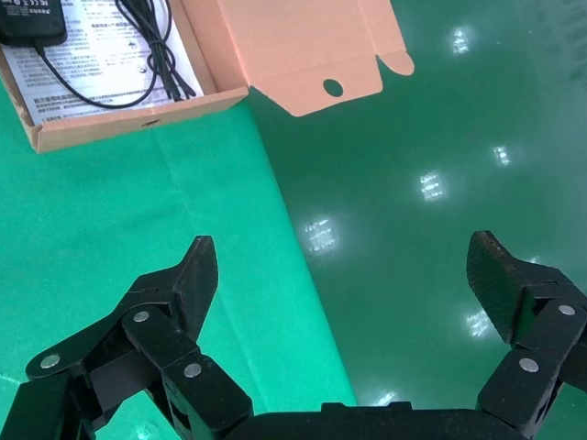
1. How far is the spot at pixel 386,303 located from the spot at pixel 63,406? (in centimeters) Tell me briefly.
Looks like 46.3 centimetres.
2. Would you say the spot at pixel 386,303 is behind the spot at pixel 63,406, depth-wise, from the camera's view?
yes
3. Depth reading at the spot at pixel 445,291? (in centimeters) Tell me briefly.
Its depth is about 57.2 centimetres.
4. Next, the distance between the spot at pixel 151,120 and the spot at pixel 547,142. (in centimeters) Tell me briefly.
Around 66.3 centimetres.
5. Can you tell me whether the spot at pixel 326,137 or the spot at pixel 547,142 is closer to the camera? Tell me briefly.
It looks like the spot at pixel 326,137 is nearer.
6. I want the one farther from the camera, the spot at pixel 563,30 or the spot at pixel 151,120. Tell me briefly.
The spot at pixel 563,30 is farther.
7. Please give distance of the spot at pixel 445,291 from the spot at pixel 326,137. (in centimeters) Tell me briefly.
It's about 28.7 centimetres.
